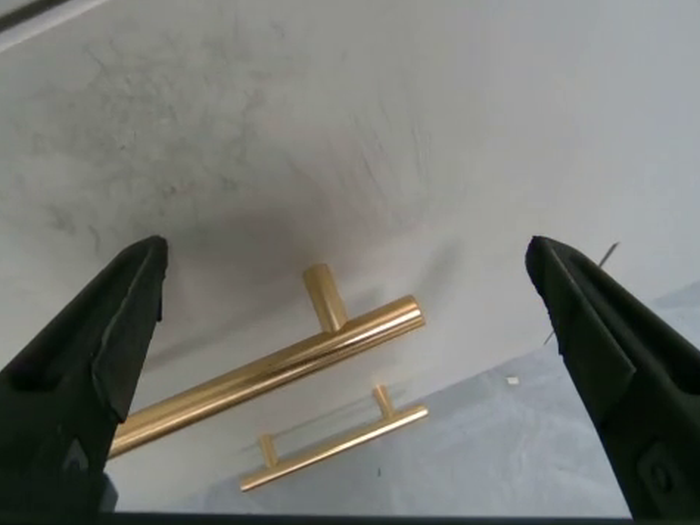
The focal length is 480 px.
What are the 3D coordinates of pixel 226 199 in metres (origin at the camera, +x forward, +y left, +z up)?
(0.127, 0.033, 0.017)

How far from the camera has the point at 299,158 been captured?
0.124 m

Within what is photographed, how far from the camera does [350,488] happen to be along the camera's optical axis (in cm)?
54.1

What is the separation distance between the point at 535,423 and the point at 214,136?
0.532 meters

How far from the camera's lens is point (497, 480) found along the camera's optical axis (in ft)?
1.719

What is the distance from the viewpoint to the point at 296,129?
0.116 metres

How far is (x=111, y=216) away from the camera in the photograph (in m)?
0.118

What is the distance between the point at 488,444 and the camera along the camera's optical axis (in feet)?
1.776

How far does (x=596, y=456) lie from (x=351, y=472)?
0.844 feet

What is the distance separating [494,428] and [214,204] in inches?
19.85

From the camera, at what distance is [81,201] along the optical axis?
0.112m

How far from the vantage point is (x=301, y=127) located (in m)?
0.117

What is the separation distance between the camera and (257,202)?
13.2 centimetres

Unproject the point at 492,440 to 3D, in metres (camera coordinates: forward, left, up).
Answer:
(0.542, -0.156, -0.195)

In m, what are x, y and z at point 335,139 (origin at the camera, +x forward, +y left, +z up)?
(0.125, 0.004, 0.032)
